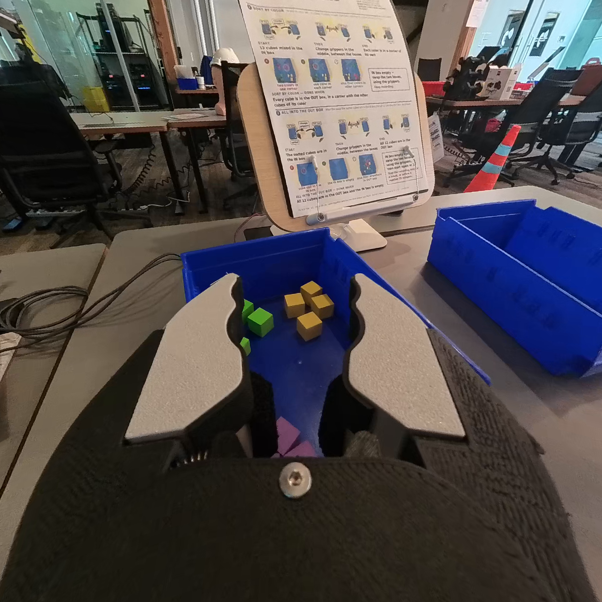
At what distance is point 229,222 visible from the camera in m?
0.63

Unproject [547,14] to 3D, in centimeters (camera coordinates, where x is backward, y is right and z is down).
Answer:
(-450.3, 420.6, -489.2)

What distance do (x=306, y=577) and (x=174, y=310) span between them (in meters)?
0.41

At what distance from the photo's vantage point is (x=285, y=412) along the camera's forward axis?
0.958ft

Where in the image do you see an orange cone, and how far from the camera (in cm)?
(495, 160), 184.2 cm

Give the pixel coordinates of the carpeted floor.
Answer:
(168,191)

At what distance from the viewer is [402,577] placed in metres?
0.04

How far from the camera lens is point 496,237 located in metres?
0.53

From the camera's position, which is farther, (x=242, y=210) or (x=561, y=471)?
(x=242, y=210)

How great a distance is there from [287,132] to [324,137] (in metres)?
0.06

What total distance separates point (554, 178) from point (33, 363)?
4446mm

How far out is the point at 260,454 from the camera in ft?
0.81

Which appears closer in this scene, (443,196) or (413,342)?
(413,342)

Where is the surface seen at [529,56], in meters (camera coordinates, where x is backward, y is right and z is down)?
(-4.777, 4.128, -4.424)

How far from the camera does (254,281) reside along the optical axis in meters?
0.40

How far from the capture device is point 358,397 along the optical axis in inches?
2.74

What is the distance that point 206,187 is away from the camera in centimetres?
279.7

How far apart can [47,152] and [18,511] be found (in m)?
1.95
